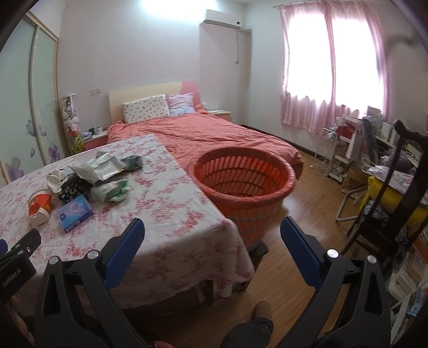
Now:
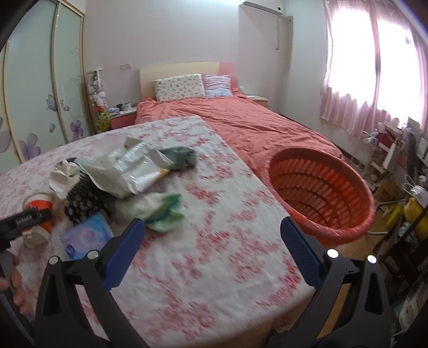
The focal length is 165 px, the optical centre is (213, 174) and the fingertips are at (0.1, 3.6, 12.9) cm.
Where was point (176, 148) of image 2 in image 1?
[129, 157]
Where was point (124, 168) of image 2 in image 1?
[96, 166]
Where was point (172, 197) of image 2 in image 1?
[123, 182]
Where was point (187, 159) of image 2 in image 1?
[136, 163]
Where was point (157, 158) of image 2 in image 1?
[116, 162]
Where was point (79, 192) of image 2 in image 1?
[69, 184]
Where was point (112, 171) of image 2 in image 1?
[88, 168]
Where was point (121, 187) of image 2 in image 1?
[94, 176]
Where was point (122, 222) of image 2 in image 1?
[95, 201]
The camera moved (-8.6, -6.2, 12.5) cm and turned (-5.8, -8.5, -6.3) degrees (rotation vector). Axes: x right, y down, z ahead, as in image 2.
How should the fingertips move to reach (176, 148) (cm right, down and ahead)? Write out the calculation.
Same point in image 1: (129, 157)
Lens distortion: too large to triangulate
Depth ≈ 29.2 cm
Right of the camera ≈ -6.7 cm
Down from the camera ≈ -4.7 cm
Offset = (right, down, depth) - fingertips = (-6.7, -4.7, 29.2) - (0.1, 3.6, 12.9) = (-6.8, -8.3, 16.3) cm
Is that point where the fingertips would close? no
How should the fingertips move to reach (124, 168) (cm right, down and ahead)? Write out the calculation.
Same point in image 1: (96, 166)
Lens distortion: too large to triangulate
Depth ≈ 18.2 cm
Right of the camera ≈ -10.9 cm
Down from the camera ≈ -0.8 cm
Offset = (right, down, depth) - fingertips = (-10.9, -0.8, 18.2) - (0.1, 3.6, 12.9) = (-11.0, -4.4, 5.3) cm
Is that point where the fingertips would close? no
